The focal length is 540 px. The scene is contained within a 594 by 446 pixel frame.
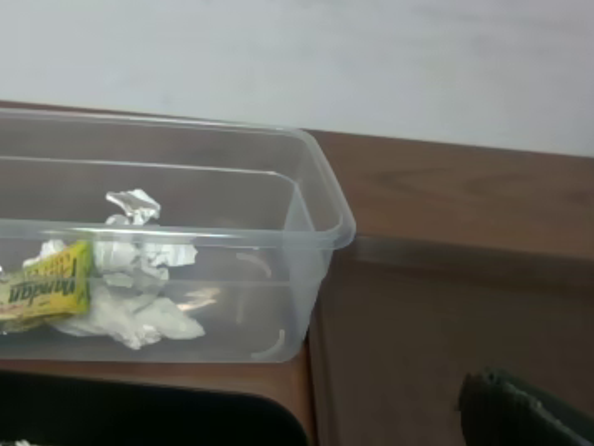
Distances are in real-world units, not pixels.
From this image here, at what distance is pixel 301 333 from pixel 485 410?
0.220 m

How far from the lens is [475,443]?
10.1 cm

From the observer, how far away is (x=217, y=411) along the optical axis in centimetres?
24.9

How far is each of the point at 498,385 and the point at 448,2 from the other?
549 millimetres

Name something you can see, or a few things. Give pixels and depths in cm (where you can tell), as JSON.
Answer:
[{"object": "clear plastic tub", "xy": [331, 213]}, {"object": "crumpled wrappers", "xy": [37, 287], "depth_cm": 25.7}]

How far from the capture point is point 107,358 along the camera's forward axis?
0.294m

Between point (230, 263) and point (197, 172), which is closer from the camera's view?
point (230, 263)

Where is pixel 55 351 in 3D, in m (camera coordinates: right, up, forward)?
(-0.133, -0.072, 0.283)

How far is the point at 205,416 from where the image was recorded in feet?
0.818

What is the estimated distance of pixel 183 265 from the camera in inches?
10.37

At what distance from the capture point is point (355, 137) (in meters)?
0.630

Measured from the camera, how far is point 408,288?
0.408 m

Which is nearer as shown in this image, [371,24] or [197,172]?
[197,172]

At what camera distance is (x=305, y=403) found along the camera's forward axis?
0.993 feet

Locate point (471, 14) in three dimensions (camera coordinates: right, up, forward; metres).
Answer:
(0.176, 0.214, 0.578)

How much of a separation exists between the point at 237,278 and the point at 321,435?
0.301 feet

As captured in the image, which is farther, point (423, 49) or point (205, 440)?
point (423, 49)

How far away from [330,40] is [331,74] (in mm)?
36
